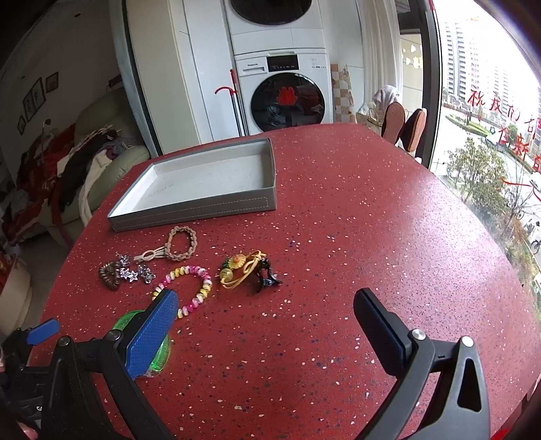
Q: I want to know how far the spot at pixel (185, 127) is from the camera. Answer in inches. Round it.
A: 40 inches
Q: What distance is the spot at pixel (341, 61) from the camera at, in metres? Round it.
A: 1.01 metres
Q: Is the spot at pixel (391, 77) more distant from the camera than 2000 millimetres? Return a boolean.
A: False
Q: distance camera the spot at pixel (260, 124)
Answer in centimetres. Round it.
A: 127 centimetres
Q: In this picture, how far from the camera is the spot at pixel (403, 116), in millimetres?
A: 686 millimetres
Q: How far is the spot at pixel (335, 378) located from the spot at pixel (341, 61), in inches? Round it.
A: 64 inches
